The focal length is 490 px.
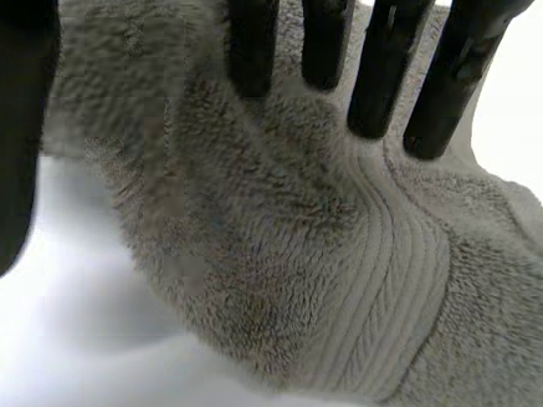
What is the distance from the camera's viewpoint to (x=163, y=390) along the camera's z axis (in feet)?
0.962

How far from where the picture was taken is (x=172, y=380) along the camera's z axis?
0.973ft

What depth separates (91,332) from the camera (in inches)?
11.68

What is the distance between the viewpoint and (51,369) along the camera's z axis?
28.4 centimetres

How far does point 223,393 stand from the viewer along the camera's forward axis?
30.0 centimetres

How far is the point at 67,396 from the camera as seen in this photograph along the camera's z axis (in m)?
0.280

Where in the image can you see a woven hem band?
[393, 299]
